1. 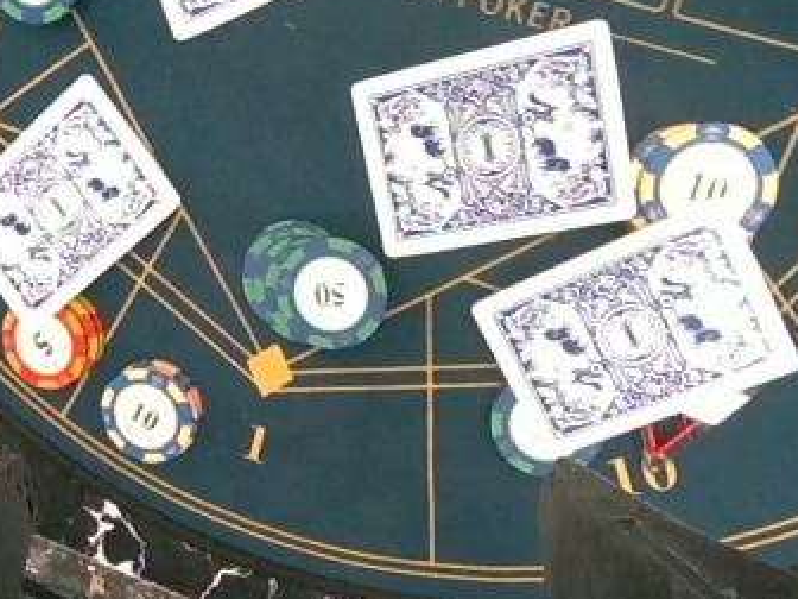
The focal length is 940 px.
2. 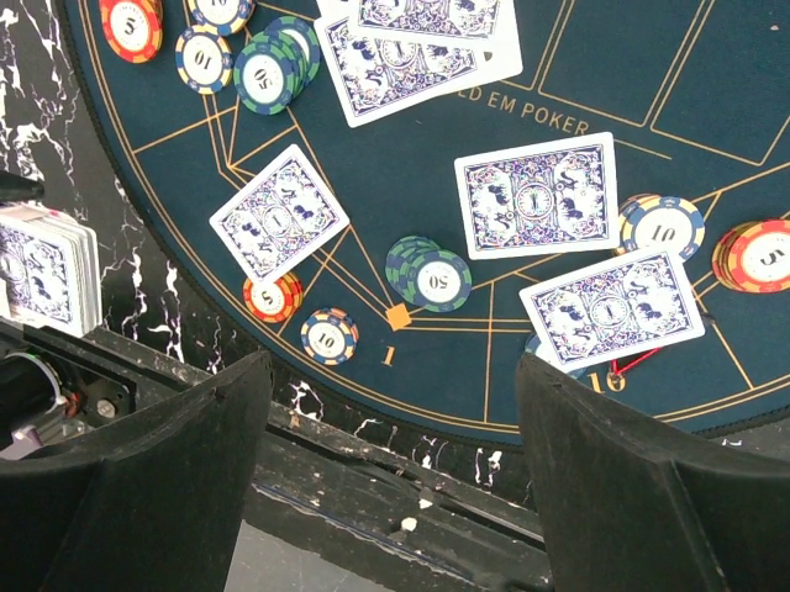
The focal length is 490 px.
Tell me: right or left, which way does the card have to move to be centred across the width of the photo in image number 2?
left
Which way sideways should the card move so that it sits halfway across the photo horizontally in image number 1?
right
